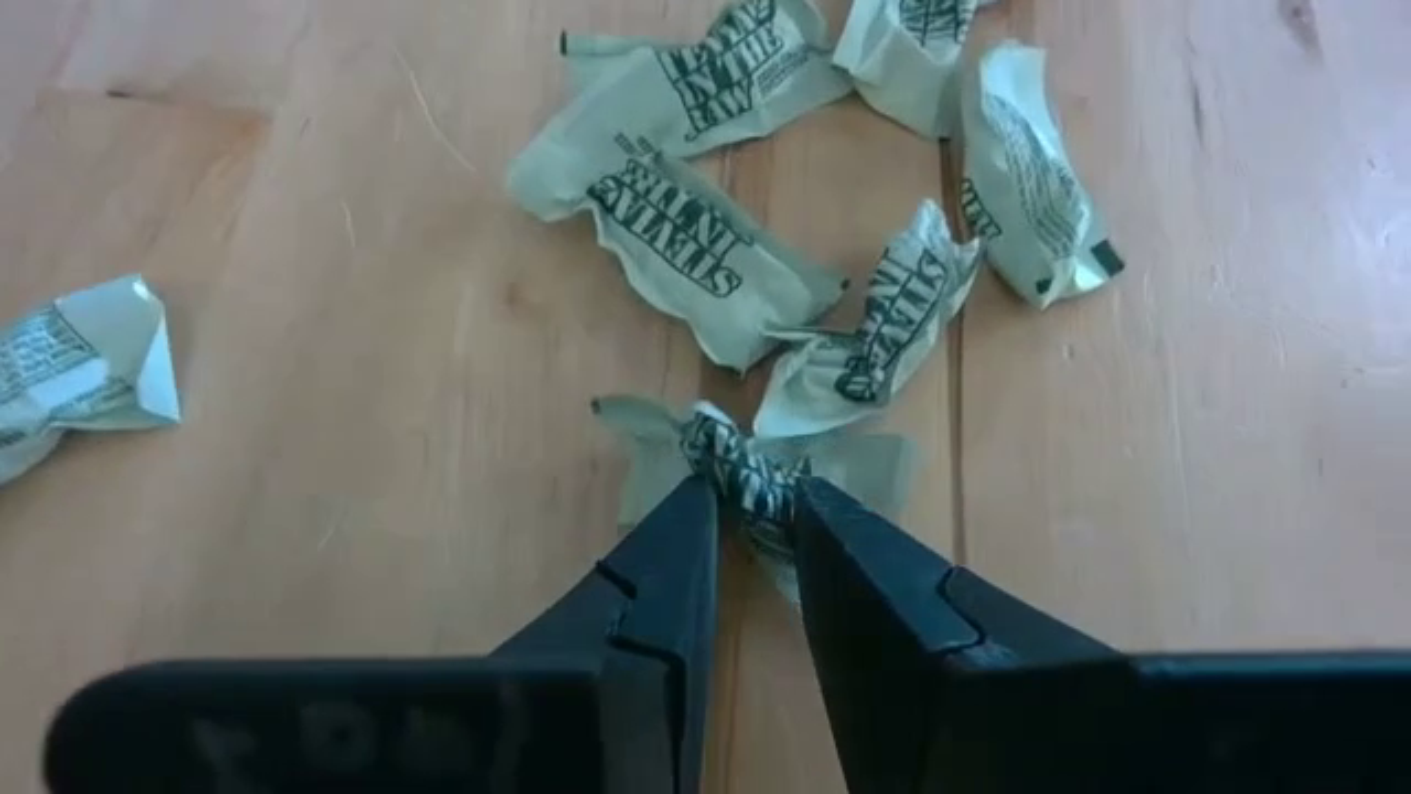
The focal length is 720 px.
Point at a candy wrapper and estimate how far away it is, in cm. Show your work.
Position in the image: (84, 351)
Edge pixels: (51, 306), (94, 429)
Apparent size = sqrt((94 - 51)^2 + (429 - 306)^2) = 130 px
True size ≈ 2.1 cm
Distance = focal length * true size / apparent size = 720 * 2.1 / 130 = 11.6 cm
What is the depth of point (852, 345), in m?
0.118
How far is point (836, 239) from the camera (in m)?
0.135
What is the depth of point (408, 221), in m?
0.131
